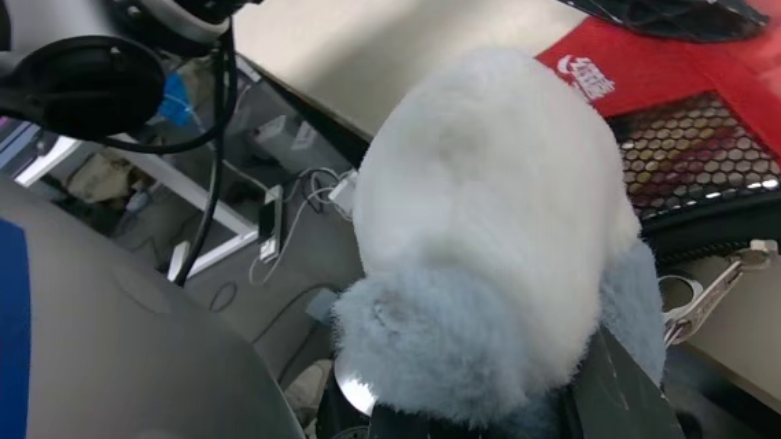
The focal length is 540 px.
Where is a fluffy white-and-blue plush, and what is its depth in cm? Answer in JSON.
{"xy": [487, 232], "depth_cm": 6.6}
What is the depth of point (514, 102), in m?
0.075
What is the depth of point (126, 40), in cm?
24.4
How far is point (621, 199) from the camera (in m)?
0.083
